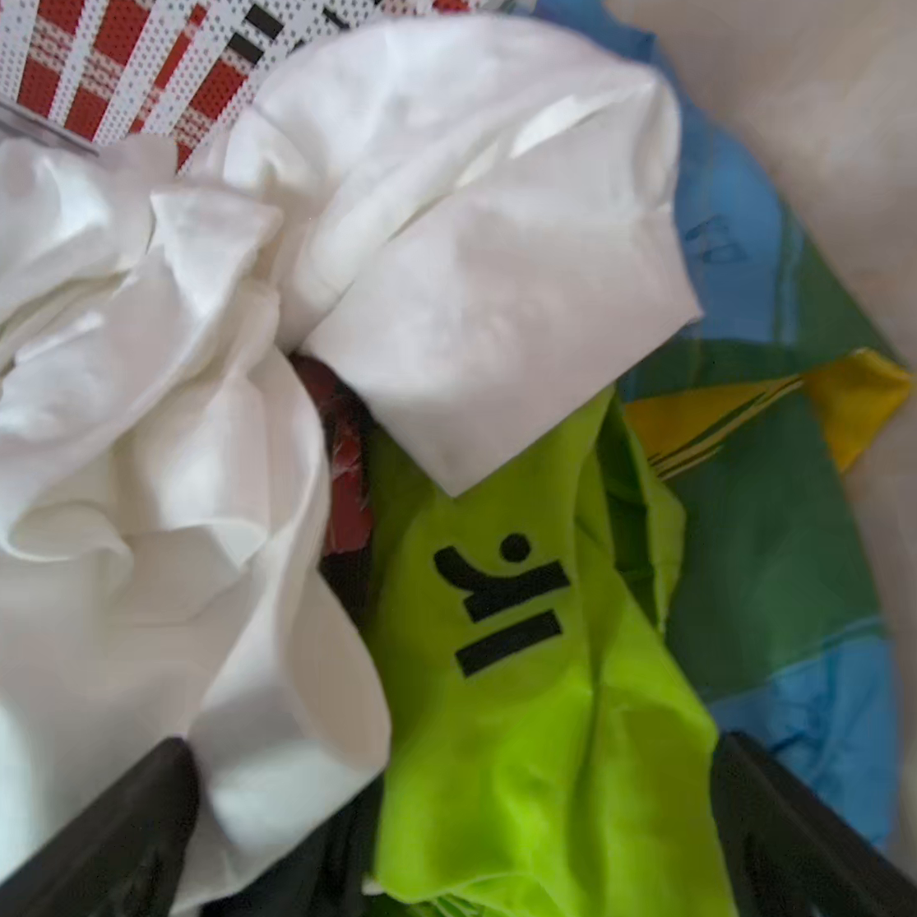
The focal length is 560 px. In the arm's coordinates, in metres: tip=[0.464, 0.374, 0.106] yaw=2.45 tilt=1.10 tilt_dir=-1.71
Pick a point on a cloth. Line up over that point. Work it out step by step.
Cloth: pixel (545, 816)
Where the gripper would land: (603, 755)
Error right in the picture: about -0.012 m
Error up in the picture: about -0.012 m
Picture right, in the arm's axes = (cos(yaw), sin(yaw)) = (cos(2.45), sin(2.45)) = (-0.770, 0.638)
Picture up, in the arm's axes = (-sin(yaw), cos(yaw)) = (-0.638, -0.770)
Move = error right * picture right + error up * picture up = -0.012 * (-0.770, 0.638) + (-0.012) * (-0.638, -0.770) = (0.017, 0.002) m
Goal = tip + move = (0.464, 0.374) + (0.017, 0.002) = (0.481, 0.376) m
Distance to move = sqrt(0.017^2 + 0.002^2) = 0.017 m
Lined up already (within 0.02 m)? 0.017 < 0.02, so yes
